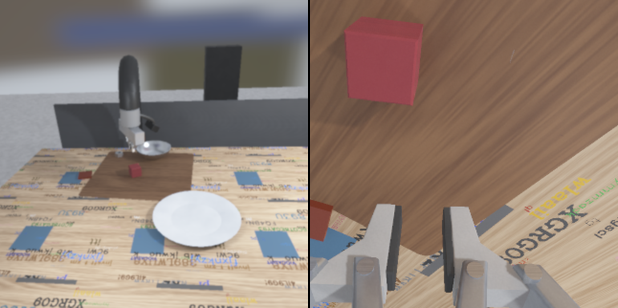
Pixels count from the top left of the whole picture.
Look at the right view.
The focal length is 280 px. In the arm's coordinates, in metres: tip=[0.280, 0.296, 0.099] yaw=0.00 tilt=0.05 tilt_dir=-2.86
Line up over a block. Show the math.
Block: at (383, 59)
Where the gripper would land: (436, 76)
Gap right in the picture ≈ -0.030 m
Gap up in the picture ≈ 0.024 m
Picture right, in the arm's axes = (cos(yaw), sin(yaw)) = (cos(0.00), sin(0.00)) = (1.000, 0.000)
Picture up, in the arm's axes = (-sin(yaw), cos(yaw)) = (0.000, 1.000)
Move = gap right × picture right + gap up × picture up = -0.030 × (1.000, 0.000) + 0.024 × (0.000, 1.000) = (-0.030, 0.024) m
New position = tip + move = (0.280, 0.296) + (-0.030, 0.024) = (0.250, 0.320) m
Length of the move = √((-0.030)² + 0.024²) = 0.038 m
Lined up to begin with (within 0.02 m)? 0.038 ≥ 0.02, so no
